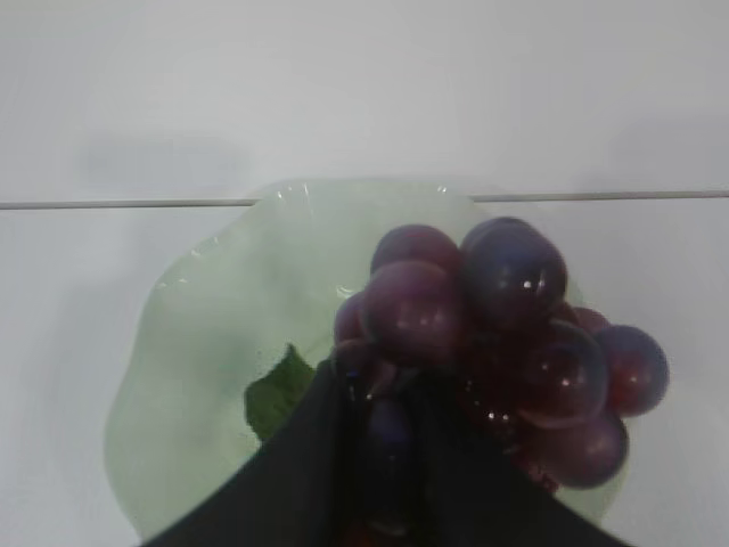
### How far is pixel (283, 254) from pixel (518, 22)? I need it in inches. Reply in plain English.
About 9.8 inches.

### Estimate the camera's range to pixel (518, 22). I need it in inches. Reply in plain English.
It's roughly 15.7 inches from the lens.

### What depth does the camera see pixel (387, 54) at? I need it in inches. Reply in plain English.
That's 15.3 inches.

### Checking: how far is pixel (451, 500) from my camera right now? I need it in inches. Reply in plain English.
I'd say 2.8 inches.

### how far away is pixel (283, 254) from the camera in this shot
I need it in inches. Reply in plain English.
Approximately 11.4 inches.

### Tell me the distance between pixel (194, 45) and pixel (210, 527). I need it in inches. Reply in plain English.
Roughly 15.1 inches in a straight line.

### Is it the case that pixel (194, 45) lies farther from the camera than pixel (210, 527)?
Yes.

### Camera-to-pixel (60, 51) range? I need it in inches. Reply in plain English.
Estimated at 15.3 inches.

